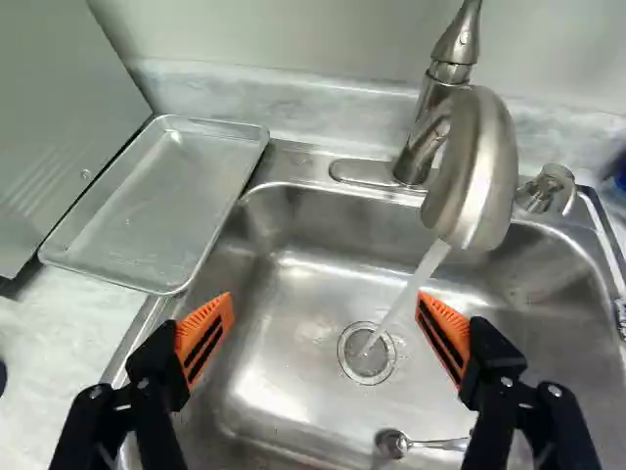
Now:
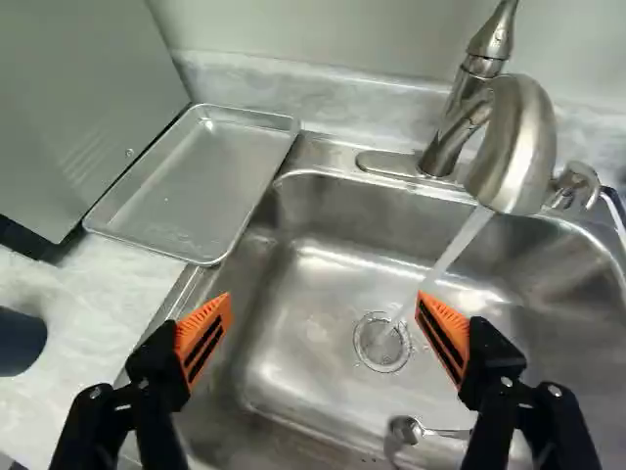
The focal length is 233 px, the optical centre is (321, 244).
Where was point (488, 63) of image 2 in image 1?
[453, 69]
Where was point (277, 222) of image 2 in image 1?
[250, 236]
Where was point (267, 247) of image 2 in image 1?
[243, 261]
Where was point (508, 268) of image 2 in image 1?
[490, 272]
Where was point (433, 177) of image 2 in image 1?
[408, 186]
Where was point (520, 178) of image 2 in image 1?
[477, 212]
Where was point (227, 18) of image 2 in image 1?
[183, 24]
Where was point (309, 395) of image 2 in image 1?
[293, 413]
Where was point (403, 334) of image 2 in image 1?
[388, 343]
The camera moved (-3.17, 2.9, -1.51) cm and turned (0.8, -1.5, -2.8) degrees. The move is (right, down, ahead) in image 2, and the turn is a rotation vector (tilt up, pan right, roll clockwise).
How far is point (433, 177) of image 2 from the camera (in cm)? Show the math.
Match in image 1: (408, 186)
Lens distortion: small
Without the rotation = (408, 186) rotated by (-0.8, 1.5, 2.8) degrees = (417, 193)
Disparity in x = 417 − 433 = -16 px
Pixels from centre = 417 − 321 = 96 px
Depth = (focal length × move right − pixels from centre × move ahead) ÷ disparity = (233 × (-3.17) − 96 × (-1.51)) ÷ (-16) = (-738.61 − (-144.96)) ÷ (-16) = -593.65 ÷ (-16) = 37.1 cm
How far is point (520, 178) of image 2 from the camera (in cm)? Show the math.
Match in image 1: (477, 212)
Lens distortion: small
Without the rotation = (477, 212) rotated by (-0.8, 1.5, 2.8) degrees = (487, 223)
Disparity in y = 223 − 178 = 45 px
Pixels from centre = 223 − 244 = -21 px
Depth = (focal length × move down − pixels from centre × move ahead) ÷ disparity = (233 × 2.9 − (-21) × (-1.51)) ÷ 45 = (675.7 − 31.71) ÷ 45 = 643.99 ÷ 45 = 14.3 cm
